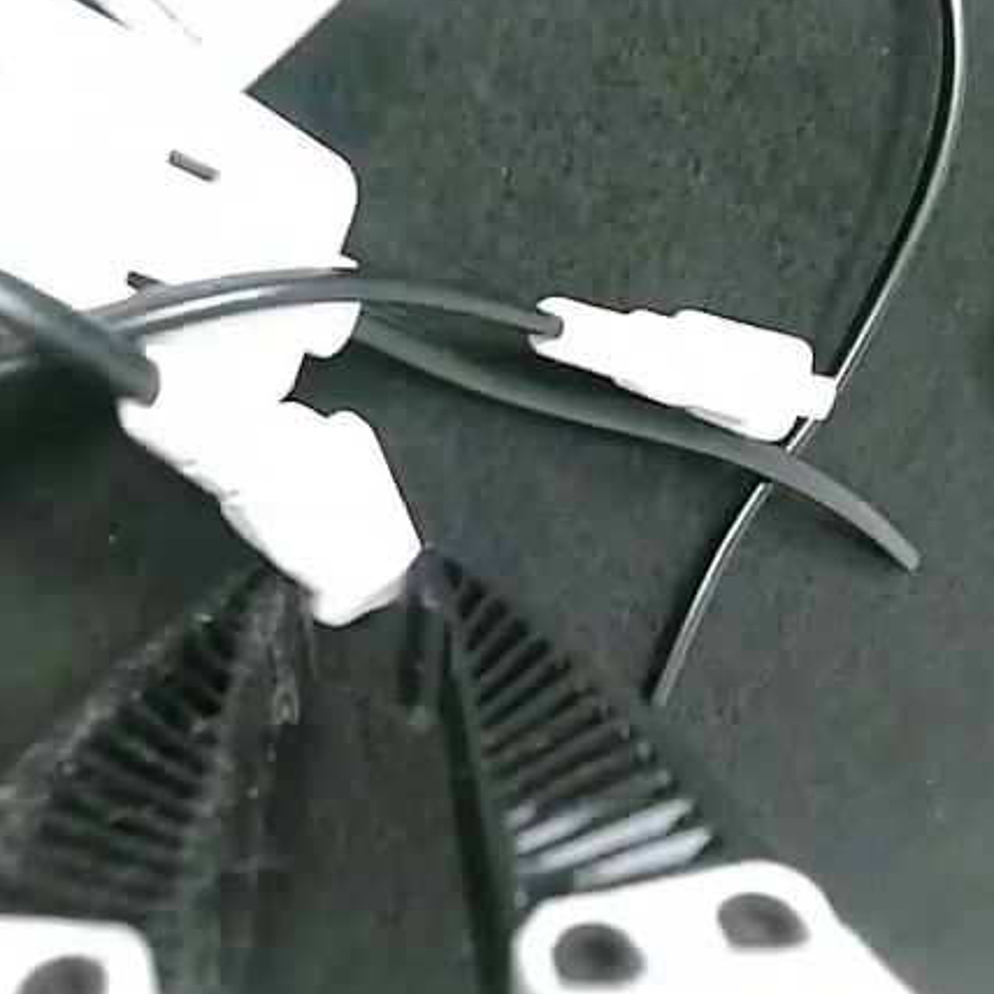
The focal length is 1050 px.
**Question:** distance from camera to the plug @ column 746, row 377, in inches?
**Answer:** Around 5.6 inches.

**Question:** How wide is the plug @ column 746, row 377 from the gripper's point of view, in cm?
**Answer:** Looks like 1.3 centimetres.

